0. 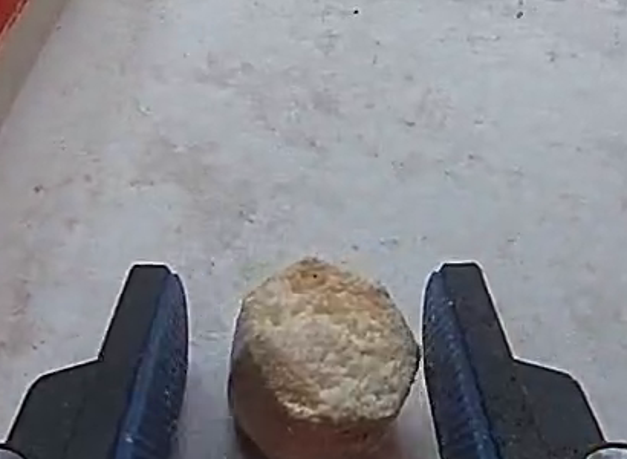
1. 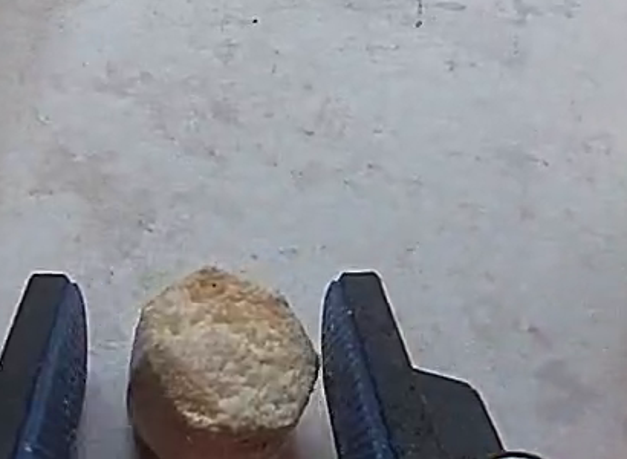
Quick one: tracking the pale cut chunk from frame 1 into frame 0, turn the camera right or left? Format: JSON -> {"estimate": "right"}
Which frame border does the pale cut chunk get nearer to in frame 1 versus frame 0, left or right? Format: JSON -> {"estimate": "left"}
